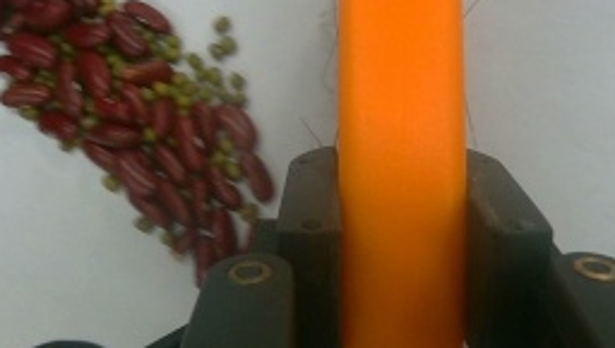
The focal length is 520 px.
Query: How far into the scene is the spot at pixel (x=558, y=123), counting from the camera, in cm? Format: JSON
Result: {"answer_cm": 15.6}
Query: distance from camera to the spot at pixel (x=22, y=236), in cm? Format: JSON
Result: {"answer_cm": 16.1}
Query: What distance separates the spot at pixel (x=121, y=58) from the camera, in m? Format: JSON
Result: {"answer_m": 0.164}
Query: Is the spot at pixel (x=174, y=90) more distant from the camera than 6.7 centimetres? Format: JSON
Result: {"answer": true}
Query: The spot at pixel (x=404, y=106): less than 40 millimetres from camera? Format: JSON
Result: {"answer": false}
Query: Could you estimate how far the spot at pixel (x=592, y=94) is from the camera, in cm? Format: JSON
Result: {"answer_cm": 15.6}
